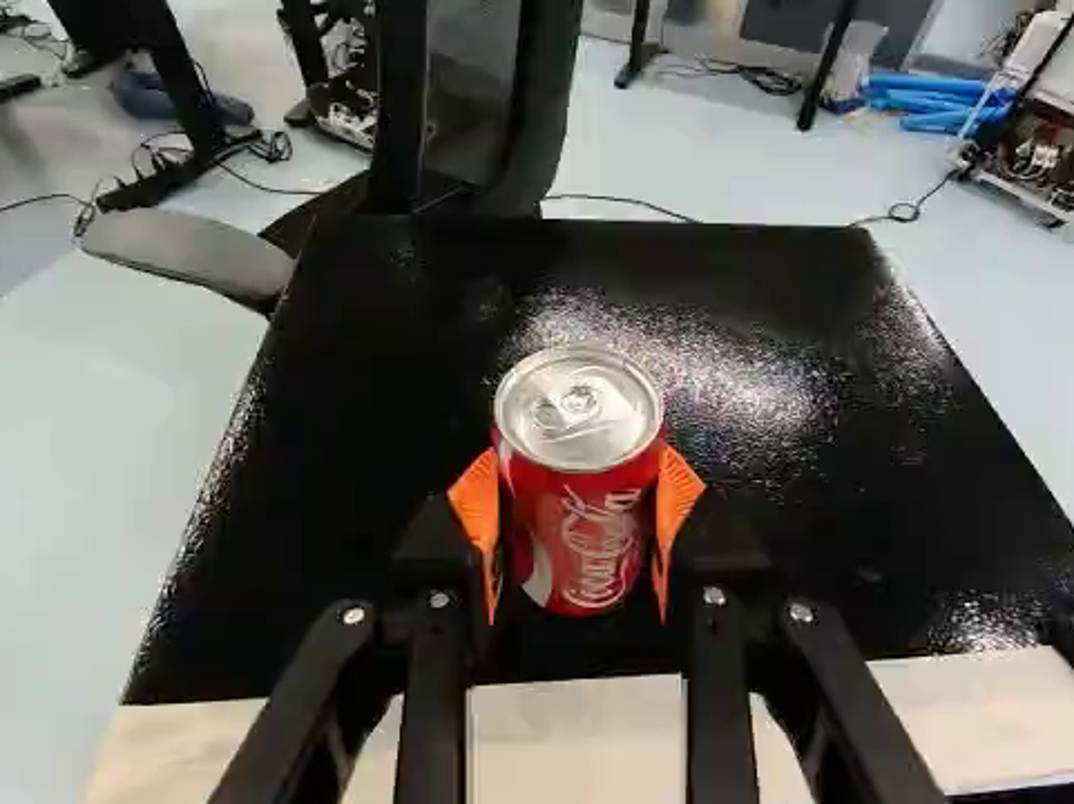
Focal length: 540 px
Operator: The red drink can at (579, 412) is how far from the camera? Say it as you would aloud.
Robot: eighteen centimetres
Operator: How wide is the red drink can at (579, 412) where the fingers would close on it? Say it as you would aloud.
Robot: five centimetres
